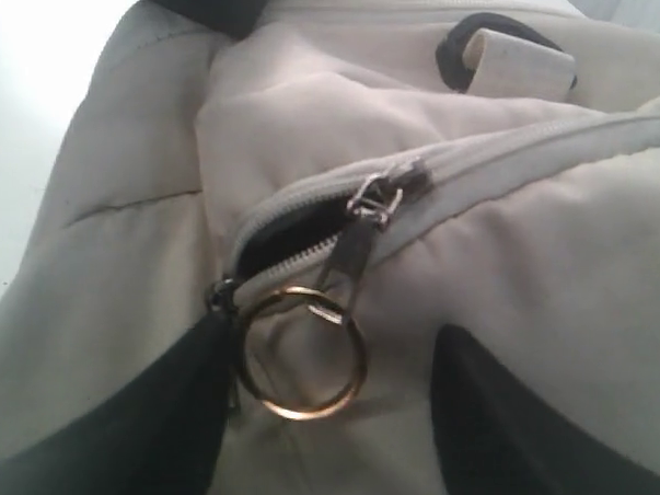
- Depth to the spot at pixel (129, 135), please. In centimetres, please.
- roughly 16 cm
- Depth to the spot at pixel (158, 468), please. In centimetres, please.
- roughly 7 cm
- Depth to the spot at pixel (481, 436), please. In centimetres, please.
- roughly 9 cm
